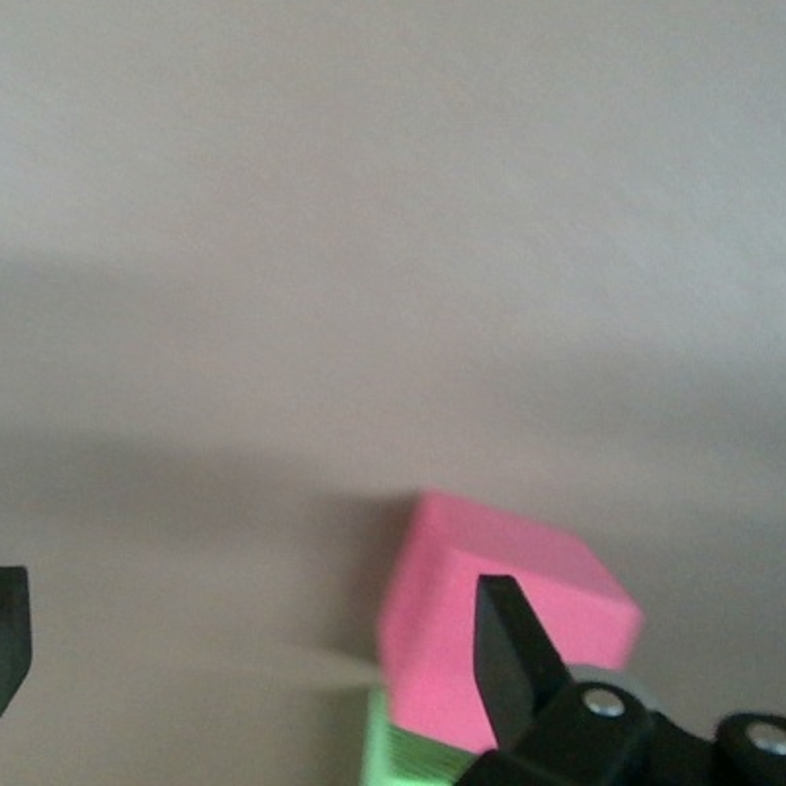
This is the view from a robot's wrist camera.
### fingertips—the red block seen at (438, 640) distance?
[A] 5.7 centimetres
[B] 8.5 centimetres
[C] 3.9 centimetres
[D] 2.6 centimetres
[B]

